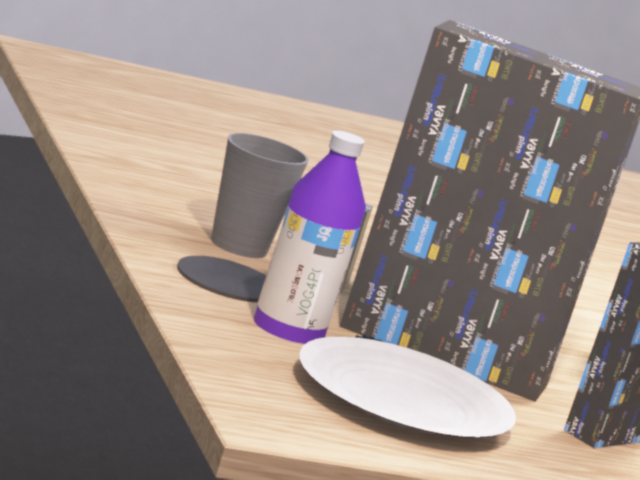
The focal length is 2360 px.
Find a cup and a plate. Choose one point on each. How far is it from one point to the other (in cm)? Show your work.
Cup: at (254, 193), depth ≈ 230.6 cm
Plate: at (407, 387), depth ≈ 209.8 cm
Difference across the image ≈ 22.7 cm
Depth difference = 230.6 − 209.8 = 20.8 cm
Total distance = √(difference across the image² + depth difference²) = √(22.7² + 20.8²) = 30.8 cm
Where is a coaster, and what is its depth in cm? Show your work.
Location: (223, 277)
Edge pixels: (178, 263), (261, 289)
Span in the image = √((261 − 178)² + (289 − 263)²) = 87 px
Physical span ≈ 8.3 cm
Distance from the camera = focal length × physical span / span in the image = 2360 × 8.3 / 87 = 225.1 cm
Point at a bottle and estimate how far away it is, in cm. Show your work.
Location: (314, 246)
Edge pixels: (285, 339), (349, 133)
Span in the image = √((349 − 285)² + (339 − 133)²) = 216 px
Physical span ≈ 19.6 cm
Distance from the camera = focal length × physical span / span in the image = 2360 × 19.6 / 216 = 214.1 cm
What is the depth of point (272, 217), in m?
2.324
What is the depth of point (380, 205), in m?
2.180
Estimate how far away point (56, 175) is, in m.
2.493
